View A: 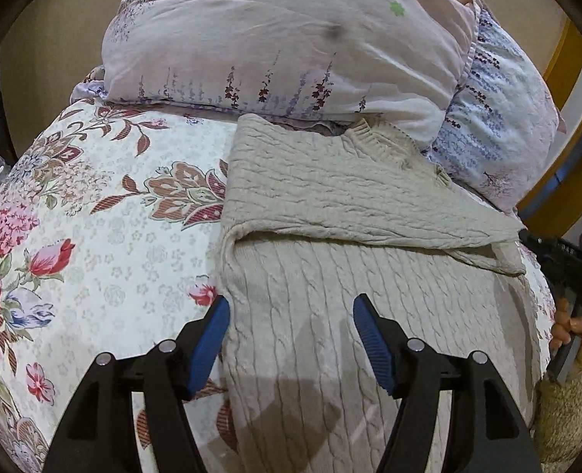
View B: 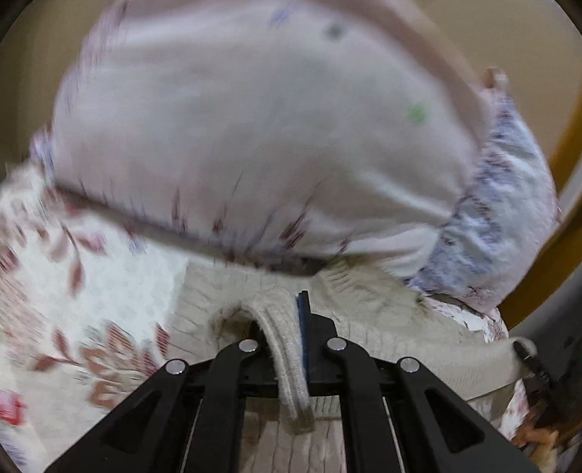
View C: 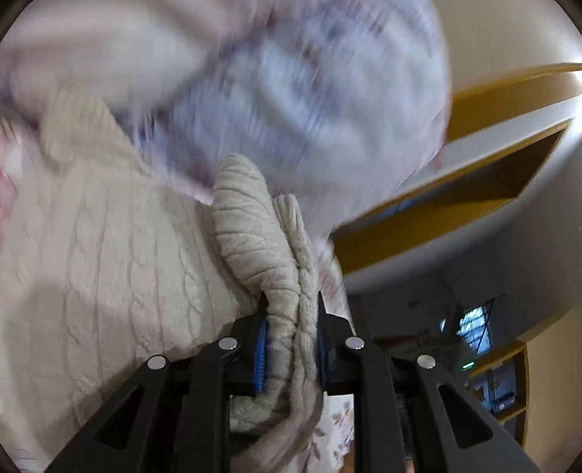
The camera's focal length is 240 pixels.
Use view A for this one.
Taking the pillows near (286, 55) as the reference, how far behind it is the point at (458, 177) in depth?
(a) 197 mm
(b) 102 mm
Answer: a
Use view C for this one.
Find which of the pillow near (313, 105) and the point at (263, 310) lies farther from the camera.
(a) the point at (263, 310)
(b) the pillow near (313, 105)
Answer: b
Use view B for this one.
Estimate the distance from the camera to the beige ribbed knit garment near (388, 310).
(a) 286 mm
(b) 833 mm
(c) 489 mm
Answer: a
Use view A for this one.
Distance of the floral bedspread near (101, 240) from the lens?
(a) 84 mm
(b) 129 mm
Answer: b
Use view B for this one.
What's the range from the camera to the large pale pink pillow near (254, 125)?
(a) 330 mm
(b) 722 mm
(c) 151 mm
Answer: c
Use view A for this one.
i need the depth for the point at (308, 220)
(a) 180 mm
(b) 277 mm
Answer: a
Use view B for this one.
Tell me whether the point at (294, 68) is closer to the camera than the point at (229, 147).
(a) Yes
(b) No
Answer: a
